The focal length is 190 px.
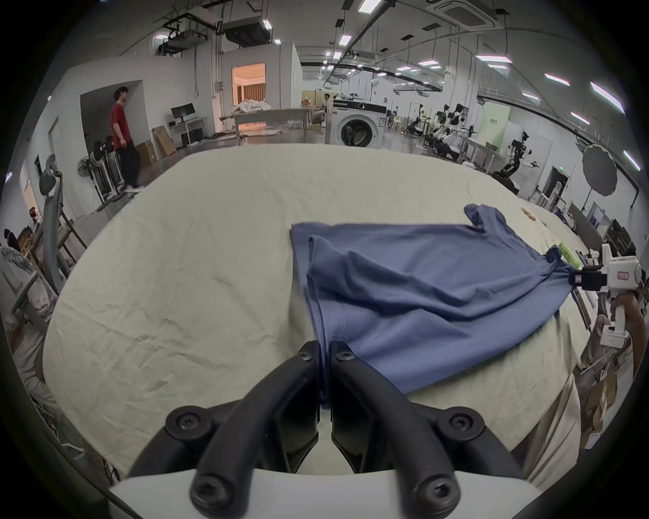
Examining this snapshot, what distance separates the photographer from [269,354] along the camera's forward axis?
188mm

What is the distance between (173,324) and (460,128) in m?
5.672

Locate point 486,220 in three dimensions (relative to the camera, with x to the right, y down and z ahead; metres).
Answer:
(0.433, -0.107, 0.387)

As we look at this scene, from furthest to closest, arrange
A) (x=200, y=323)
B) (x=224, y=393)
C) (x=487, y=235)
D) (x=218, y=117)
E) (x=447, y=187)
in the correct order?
(x=218, y=117) > (x=447, y=187) > (x=487, y=235) > (x=200, y=323) > (x=224, y=393)

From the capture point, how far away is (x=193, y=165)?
623mm

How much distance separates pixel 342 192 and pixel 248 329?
376 millimetres

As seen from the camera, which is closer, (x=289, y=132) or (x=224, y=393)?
(x=224, y=393)

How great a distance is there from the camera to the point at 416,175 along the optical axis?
2.023 feet

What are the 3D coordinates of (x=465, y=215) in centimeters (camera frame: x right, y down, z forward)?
(39.8, -12.5, 44.0)

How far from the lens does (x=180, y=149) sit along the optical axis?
3.732m

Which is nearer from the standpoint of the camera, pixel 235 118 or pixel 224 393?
pixel 224 393

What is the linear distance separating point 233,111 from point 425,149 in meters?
4.894

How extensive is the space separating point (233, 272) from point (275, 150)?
27.49 inches

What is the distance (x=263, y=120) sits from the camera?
1549mm

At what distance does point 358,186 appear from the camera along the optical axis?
488mm

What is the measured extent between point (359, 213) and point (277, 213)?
169 millimetres

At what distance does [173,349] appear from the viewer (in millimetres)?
171

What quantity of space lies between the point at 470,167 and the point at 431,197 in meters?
4.554

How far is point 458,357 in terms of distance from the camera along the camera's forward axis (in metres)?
0.137

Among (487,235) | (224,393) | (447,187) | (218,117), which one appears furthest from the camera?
(218,117)

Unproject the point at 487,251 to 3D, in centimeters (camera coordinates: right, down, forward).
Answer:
(35.2, -1.8, 31.7)

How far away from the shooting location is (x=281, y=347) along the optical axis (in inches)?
7.72

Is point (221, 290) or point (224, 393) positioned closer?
point (224, 393)
